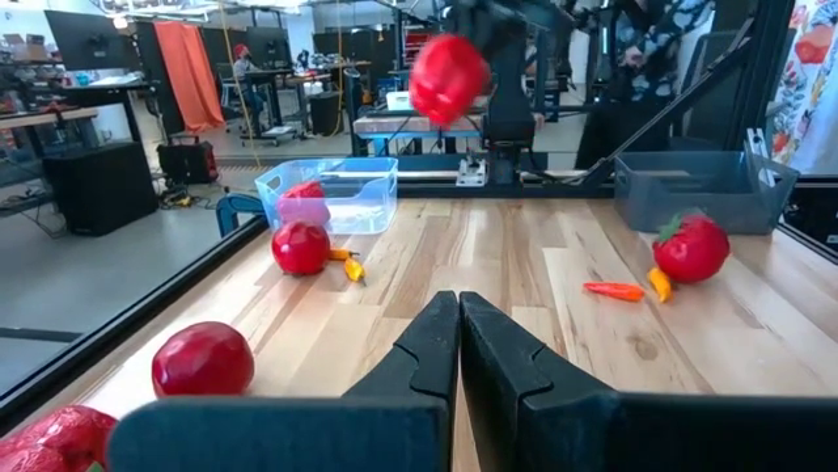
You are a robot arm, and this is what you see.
### A box must be placed so both the small red pepper at pixel (626, 293) and the glossy round red tomato at pixel (449, 72) are to its right in the image. Which one should it sit just beside, the glossy round red tomato at pixel (449, 72) or the small red pepper at pixel (626, 293)?
A. the glossy round red tomato
B. the small red pepper
A

### If you listed the objects in the order a Hebrew reader scans a line, which comes first, the glossy round red tomato at pixel (449, 72) or the small red pepper at pixel (626, 293)?
A. the small red pepper
B. the glossy round red tomato
A

### After mirroring the image left-to-right, which would appear higher, the small red pepper at pixel (626, 293) or the glossy round red tomato at pixel (449, 72)?
A. the small red pepper
B. the glossy round red tomato
B

